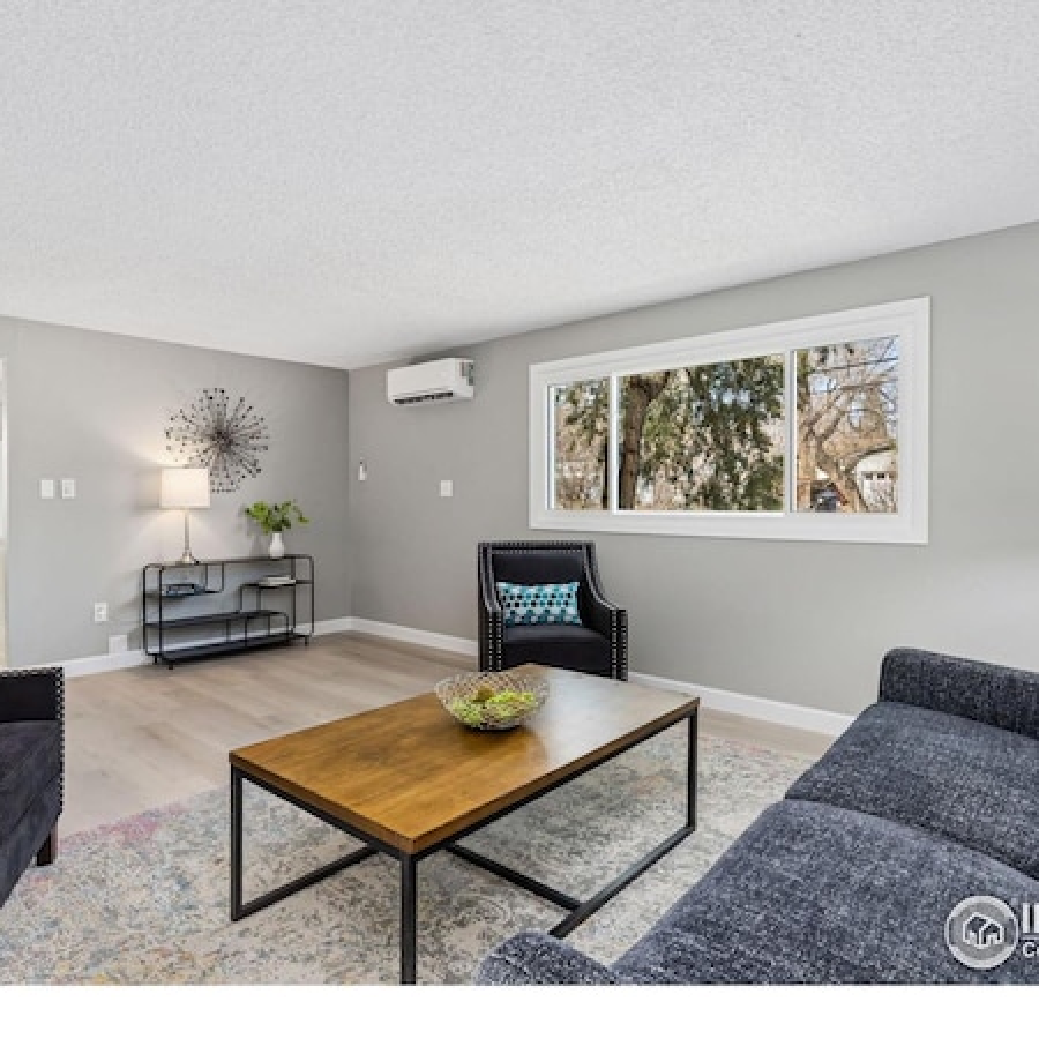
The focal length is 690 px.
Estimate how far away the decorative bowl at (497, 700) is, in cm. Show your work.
Edges: (435, 695), (546, 688)
Real span ≈ 34.8 cm
Apparent span = √((546 - 435)² + (695 - 688)²) = 111 px
Distance = focal length × real span / apparent span = 690 × 34.8 / 111 = 216.3 cm
